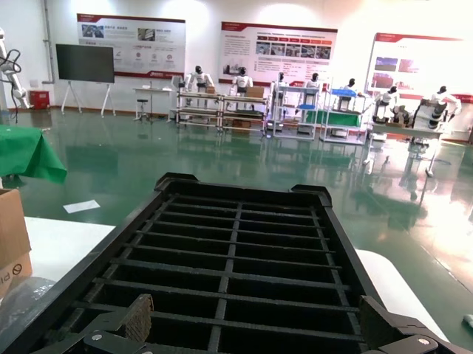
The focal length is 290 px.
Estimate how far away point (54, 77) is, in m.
6.967
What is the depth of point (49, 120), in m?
6.299
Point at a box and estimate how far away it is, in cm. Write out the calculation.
Location: (15, 263)
Opposite edges: (15, 189), (15, 276)
Apparent size = 276 − 189 = 87 px
Actual size ≈ 15.0 cm
Depth = focal length × actual size / apparent size = 290 × 15.0 / 87 = 50.0 cm
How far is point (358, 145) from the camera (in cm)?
615.8
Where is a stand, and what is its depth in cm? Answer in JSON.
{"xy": [69, 85], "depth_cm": 676.7}
